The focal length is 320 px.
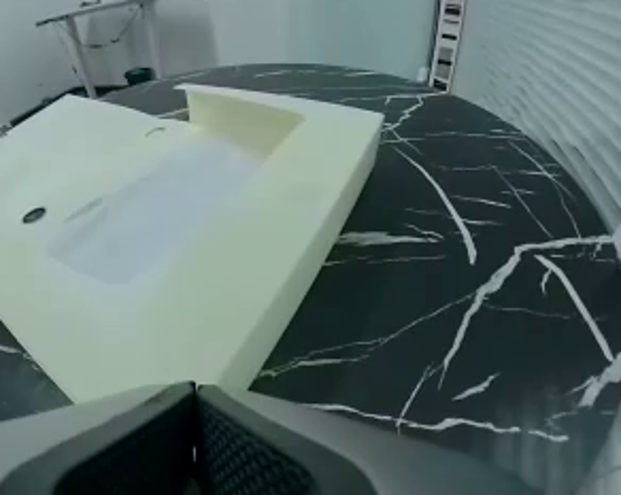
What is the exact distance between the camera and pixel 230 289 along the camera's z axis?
14.0 centimetres

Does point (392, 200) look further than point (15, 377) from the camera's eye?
Yes

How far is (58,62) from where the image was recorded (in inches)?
88.47

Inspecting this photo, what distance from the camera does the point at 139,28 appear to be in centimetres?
212.7

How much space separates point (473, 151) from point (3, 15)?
3.470 m

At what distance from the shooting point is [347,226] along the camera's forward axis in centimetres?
27.9

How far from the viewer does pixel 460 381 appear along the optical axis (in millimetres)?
193

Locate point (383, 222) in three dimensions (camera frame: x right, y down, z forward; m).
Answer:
(0.063, -0.021, 0.287)

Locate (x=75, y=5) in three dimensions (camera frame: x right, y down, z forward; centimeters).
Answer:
(-195.0, -226.1, 193.9)

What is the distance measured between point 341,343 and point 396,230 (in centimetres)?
11.9

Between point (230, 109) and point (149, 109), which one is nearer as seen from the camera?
point (230, 109)

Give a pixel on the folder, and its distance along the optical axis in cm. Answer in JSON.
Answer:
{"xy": [143, 230], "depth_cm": 23.5}

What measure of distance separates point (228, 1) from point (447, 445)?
2550mm

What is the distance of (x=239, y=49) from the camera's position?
2114mm

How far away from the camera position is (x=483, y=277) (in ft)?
0.834

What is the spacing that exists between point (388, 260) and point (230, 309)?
0.151 metres

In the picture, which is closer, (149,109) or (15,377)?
(15,377)

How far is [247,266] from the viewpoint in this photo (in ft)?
0.489
